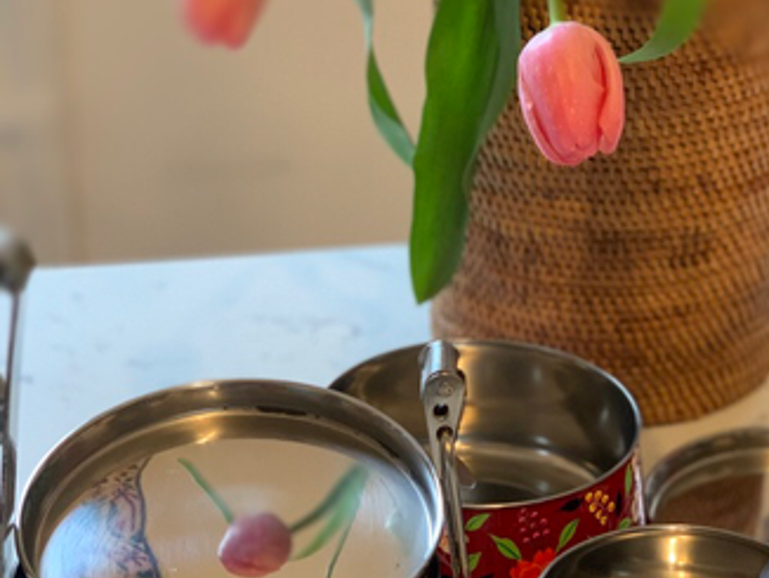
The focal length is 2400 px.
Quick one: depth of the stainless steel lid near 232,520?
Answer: 0.879 metres.
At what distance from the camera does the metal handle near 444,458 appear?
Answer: 0.906 metres.
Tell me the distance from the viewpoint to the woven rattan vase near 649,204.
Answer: 1.035 metres.
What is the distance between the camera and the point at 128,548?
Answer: 0.867 metres.
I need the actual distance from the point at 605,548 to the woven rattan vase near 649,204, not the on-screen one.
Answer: 0.166 metres.
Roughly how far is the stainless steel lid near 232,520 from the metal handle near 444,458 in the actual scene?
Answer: 0.084 metres.
